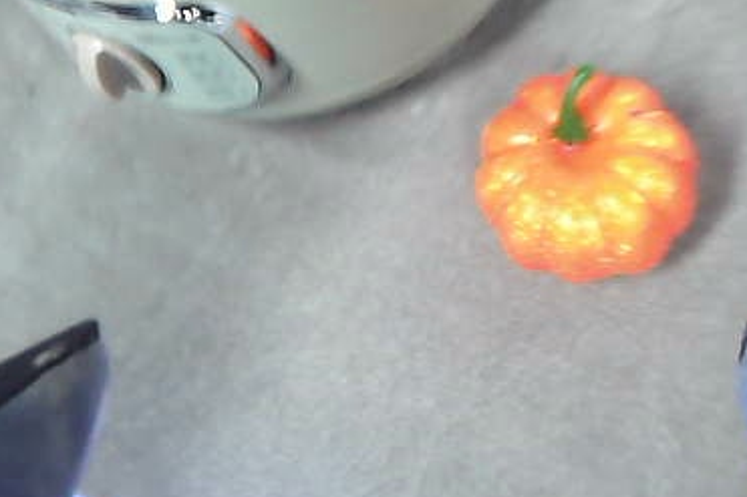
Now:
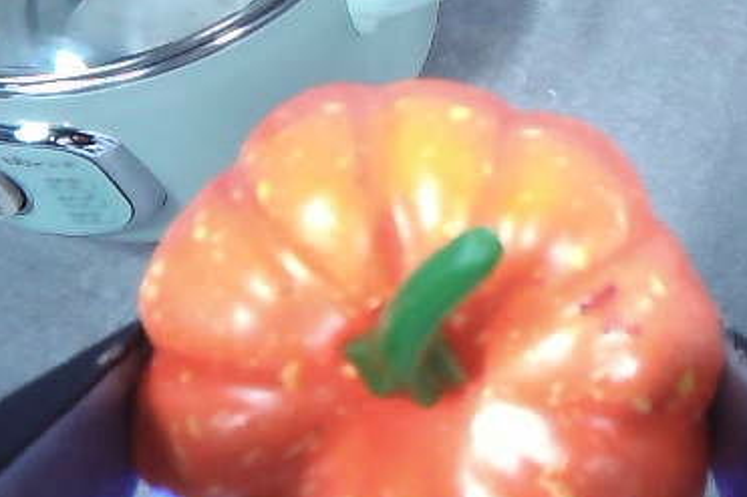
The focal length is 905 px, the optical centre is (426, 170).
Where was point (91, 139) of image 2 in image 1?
[213, 13]
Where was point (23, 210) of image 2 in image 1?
[164, 90]
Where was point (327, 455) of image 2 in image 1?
moved
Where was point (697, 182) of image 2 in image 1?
out of view
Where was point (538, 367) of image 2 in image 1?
moved
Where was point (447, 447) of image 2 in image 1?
moved
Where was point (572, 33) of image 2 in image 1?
out of view
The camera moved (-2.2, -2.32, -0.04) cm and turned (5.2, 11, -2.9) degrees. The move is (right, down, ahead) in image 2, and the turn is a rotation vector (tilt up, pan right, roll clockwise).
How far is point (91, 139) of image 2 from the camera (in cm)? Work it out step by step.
In image 1: (213, 13)
Lens distortion: small
Corrected for the turn = (213, 13) rotated by (-5.2, -11, 2.9) degrees = (29, 74)
Disparity in y = 74 - 139 = -65 px
Pixels from centre = 74 - 170 = -96 px
Depth = (focal length · move down - pixels from centre · move ahead) / disparity = (905 · (-2.32) - (-96) · (-0.04)) / (-65) = (-2099.6 - 3.84) / (-65) = -2103.44 / (-65) = 32.4 cm
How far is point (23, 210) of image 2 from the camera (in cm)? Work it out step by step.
In image 1: (164, 90)
Lens distortion: small
Corrected for the turn = (164, 90) rotated by (-5.2, -11, 2.9) degrees = (-33, 151)
Disparity in y = 151 - 210 = -59 px
Pixels from centre = 151 - 170 = -19 px
Depth = (focal length · move down - pixels from centre · move ahead) / disparity = (905 · (-2.32) - (-19) · (-0.04)) / (-59) = (-2099.6 - 0.76) / (-59) = -2100.36 / (-59) = 35.6 cm
